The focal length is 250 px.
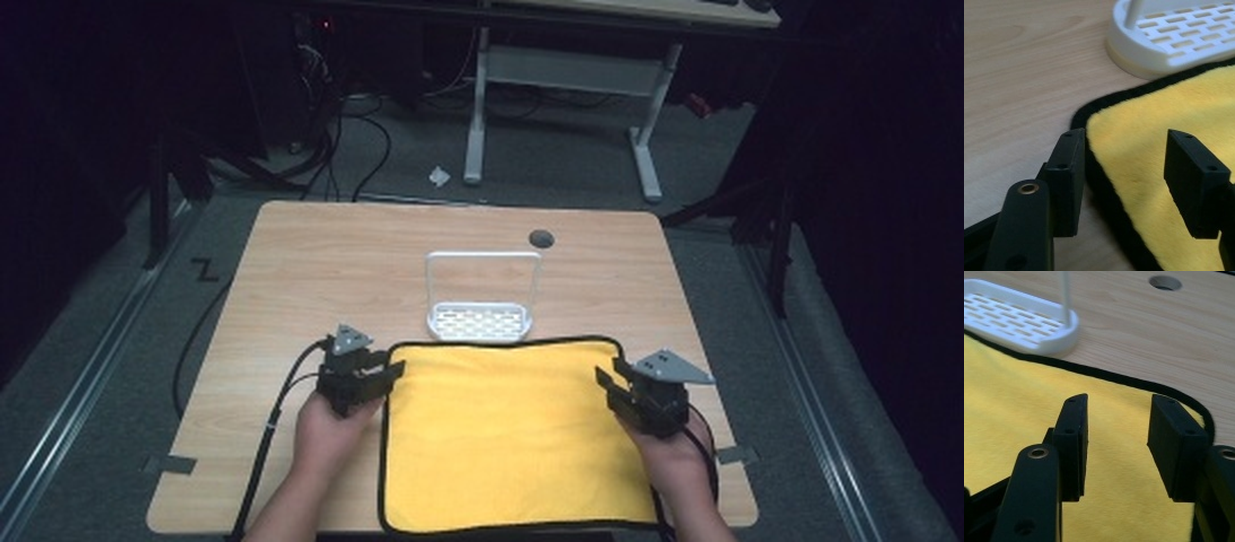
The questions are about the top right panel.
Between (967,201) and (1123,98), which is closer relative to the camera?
(967,201)

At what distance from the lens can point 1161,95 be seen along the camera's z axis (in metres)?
0.163

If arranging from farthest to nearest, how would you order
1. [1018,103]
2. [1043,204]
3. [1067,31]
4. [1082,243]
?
[1067,31] → [1018,103] → [1082,243] → [1043,204]

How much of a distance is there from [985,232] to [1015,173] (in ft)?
0.198

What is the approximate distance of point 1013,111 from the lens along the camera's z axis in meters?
0.142

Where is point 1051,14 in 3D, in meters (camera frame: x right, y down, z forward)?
(-0.039, -0.099, 0.199)

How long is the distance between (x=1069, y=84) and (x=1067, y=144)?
82 mm

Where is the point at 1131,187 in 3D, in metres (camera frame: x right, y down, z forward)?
(0.017, 0.027, 0.126)

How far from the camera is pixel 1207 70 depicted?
18.1 cm

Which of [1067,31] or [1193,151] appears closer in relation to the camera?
[1193,151]

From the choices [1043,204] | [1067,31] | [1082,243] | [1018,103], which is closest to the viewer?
[1043,204]

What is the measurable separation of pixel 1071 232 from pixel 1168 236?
0.059m

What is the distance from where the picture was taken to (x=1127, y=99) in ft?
0.511

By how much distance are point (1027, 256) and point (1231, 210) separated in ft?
0.174

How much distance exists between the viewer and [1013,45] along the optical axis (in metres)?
0.172

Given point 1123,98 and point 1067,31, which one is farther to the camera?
point 1067,31

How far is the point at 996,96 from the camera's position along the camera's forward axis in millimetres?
146

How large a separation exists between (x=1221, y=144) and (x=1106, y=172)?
0.260ft

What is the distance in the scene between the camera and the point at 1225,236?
69 millimetres

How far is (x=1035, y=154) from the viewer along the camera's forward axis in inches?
5.13

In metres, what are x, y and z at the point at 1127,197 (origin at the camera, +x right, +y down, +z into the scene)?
(0.014, 0.031, 0.123)

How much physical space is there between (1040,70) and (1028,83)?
0.013 metres

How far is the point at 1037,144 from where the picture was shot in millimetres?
134
